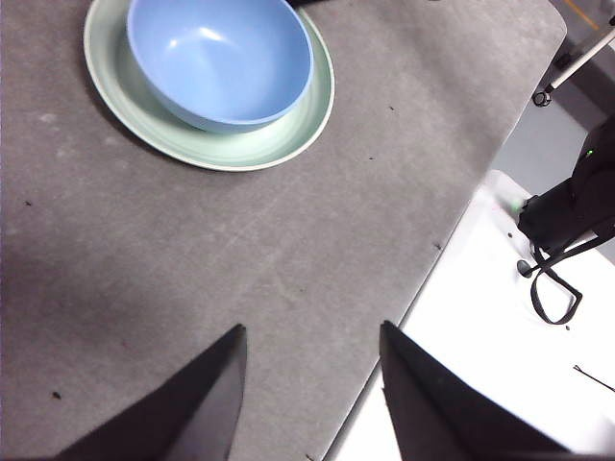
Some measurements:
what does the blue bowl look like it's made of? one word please ceramic
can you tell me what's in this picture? a blue bowl sits on a pale green plate on a grey-brown surface, with dark gripper fingers at the bottom and some black equipment and a cable over a white area on the right.
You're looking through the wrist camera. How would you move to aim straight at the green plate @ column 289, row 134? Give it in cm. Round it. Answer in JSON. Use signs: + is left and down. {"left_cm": 2, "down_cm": -2}
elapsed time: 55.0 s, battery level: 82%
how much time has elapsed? 55.0 seconds have elapsed.
